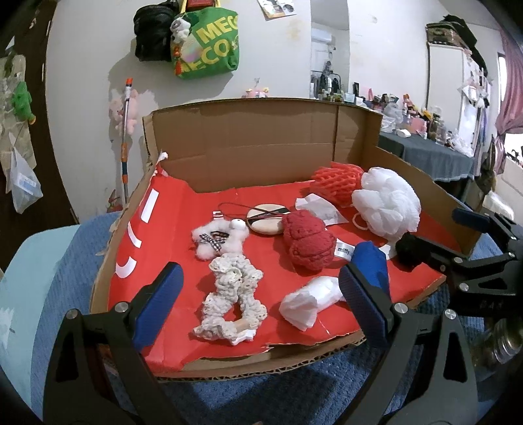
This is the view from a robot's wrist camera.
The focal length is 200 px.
Estimate how far the white fluffy toy at (211,238) lies from the red pompom at (311,242) in the physical scene. 9.6 centimetres
What's the range from the camera to the red pompom at (311,242)? 17.0 centimetres
9 centimetres of clearance, enough for the red pompom at (311,242)? Write 1 for yes and 0 for no. 1
I want to know how far the white fluffy toy at (211,238) is from the camera. 19.5 centimetres
